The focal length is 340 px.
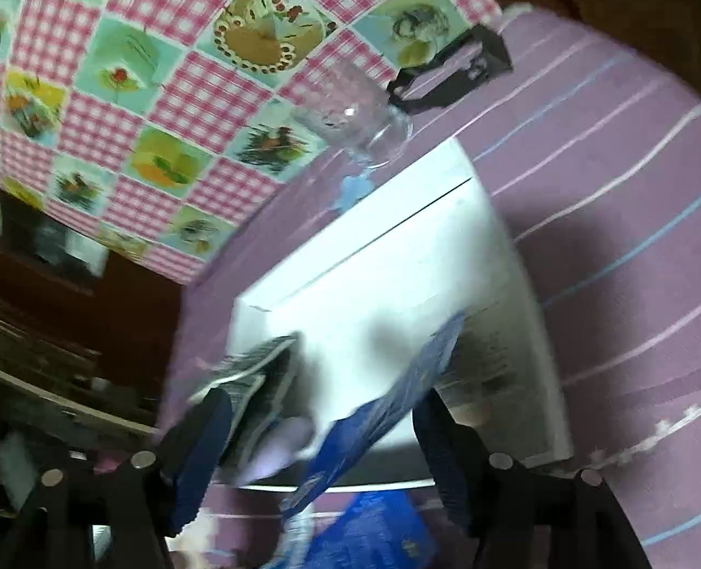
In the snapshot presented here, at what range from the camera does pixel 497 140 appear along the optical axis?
0.220 m

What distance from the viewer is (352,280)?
0.915 feet

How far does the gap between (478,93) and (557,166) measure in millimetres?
131

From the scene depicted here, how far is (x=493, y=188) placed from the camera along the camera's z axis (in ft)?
0.680

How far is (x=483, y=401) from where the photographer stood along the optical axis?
0.486 feet

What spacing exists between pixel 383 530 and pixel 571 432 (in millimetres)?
103

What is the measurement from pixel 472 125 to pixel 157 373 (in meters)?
1.383

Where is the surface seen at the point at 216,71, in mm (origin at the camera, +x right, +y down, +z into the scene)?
(-149, -255, 313)

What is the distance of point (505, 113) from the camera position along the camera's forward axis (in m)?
0.222

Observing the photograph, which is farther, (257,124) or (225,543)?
(257,124)

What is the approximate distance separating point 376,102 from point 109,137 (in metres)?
0.366

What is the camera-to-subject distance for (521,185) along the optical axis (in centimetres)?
19.1

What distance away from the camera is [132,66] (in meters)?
0.269

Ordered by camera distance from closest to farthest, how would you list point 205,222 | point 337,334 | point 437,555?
1. point 437,555
2. point 337,334
3. point 205,222

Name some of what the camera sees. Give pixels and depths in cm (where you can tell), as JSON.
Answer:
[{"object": "blue soft packet", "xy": [379, 418]}, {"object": "white packet", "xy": [505, 353], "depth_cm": 15.1}, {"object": "plaid pouch", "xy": [254, 386], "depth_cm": 23.4}]

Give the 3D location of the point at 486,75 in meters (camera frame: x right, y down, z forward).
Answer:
(0.128, -0.192, 0.246)

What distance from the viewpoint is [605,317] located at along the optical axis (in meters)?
0.124

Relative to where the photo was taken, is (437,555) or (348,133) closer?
(437,555)
